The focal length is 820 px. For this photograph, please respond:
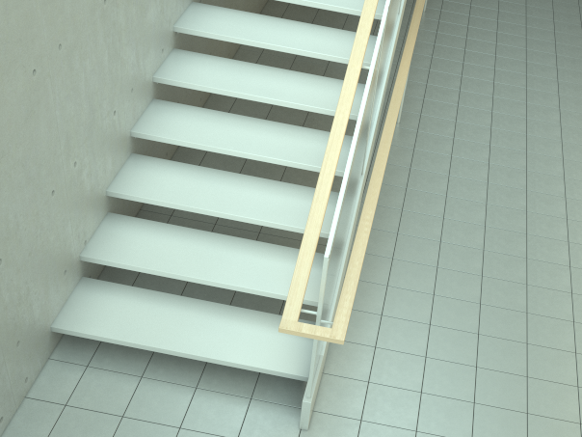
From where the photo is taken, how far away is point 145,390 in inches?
182

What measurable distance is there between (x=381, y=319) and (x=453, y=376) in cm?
65

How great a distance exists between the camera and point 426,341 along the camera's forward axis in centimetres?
517

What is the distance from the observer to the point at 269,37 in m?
6.34

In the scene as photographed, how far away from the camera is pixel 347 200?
4.53 m

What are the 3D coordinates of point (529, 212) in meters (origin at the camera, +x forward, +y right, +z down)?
(6.54, 1.88, -0.04)

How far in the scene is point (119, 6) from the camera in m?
5.25

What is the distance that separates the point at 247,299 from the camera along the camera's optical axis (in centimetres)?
537

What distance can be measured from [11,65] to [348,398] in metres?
2.41

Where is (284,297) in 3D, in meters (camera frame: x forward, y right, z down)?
(4.92, -0.04, 0.47)

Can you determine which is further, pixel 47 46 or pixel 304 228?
pixel 304 228

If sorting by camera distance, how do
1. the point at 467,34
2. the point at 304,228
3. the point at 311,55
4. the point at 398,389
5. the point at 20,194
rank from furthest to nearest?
the point at 467,34 → the point at 311,55 → the point at 304,228 → the point at 398,389 → the point at 20,194

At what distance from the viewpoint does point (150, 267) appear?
5030mm

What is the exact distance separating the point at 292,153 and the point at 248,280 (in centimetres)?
105

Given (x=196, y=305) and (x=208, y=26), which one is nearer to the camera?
(x=196, y=305)

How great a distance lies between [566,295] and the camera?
5685 millimetres

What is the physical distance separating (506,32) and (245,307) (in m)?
5.62

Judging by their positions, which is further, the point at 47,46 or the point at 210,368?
the point at 210,368

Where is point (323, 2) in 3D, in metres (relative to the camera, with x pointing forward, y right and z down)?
(6.54, 0.25, -1.54)

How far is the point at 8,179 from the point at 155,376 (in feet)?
4.45

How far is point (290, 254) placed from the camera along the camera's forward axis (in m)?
5.26

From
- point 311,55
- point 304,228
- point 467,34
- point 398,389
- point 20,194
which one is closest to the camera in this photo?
point 20,194

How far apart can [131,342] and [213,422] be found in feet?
2.21
